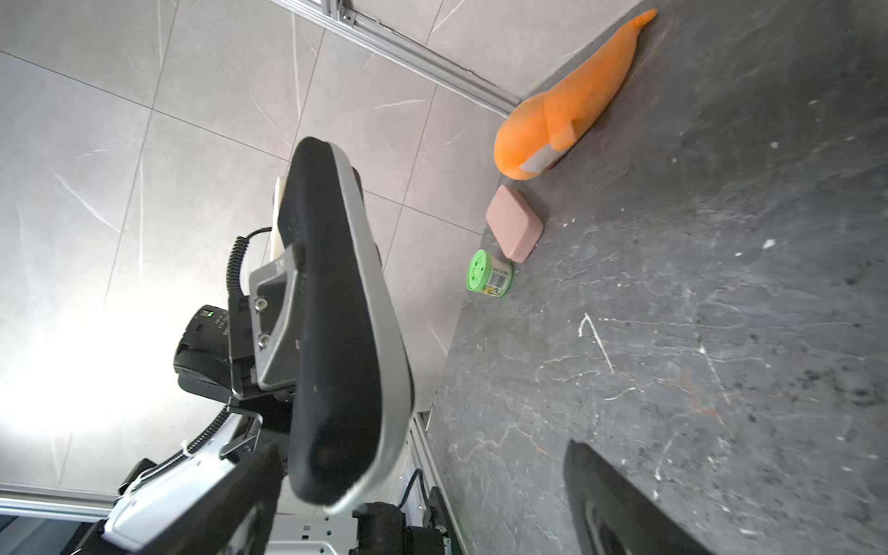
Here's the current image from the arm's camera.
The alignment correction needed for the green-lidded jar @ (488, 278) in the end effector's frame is 93 millimeters right and 133 millimeters down.
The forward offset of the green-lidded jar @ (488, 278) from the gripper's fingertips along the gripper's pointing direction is 380 millimeters.
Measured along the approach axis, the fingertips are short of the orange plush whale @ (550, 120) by 379 millimeters.
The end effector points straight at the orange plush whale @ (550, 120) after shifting 154 millimeters right and 79 millimeters up.
